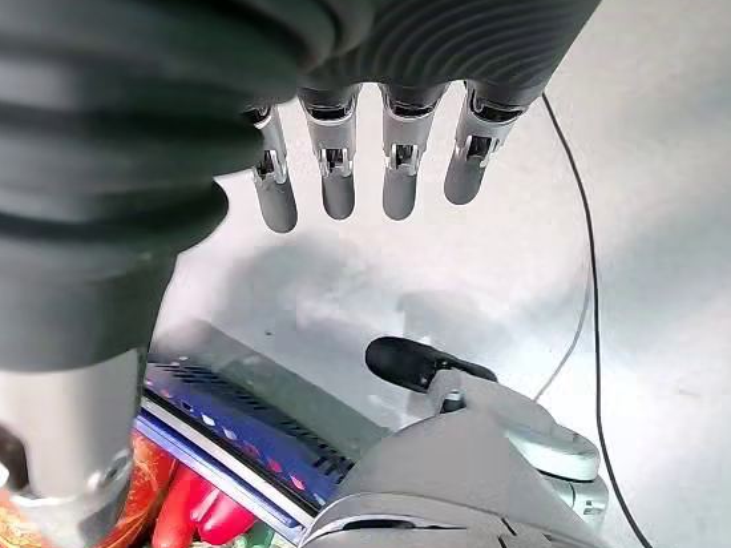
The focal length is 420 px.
Prompt: Estimate the real-world distance between the point at (573,446) and the point at (670,426). Tell me briefly.
Response: Close to 13.1 inches.

Prompt: From where the camera sits, does the point at (133,516) lie nearer than the point at (670,426)?
Response: Yep

Prompt: How far is the point at (630,266) beyond the point at (400,79) as seen from the camera? Tell me briefly.
Response: 19.1 inches, approximately.

Prompt: is the point at (32,145) further away than 3 inches from cam
Response: Nope

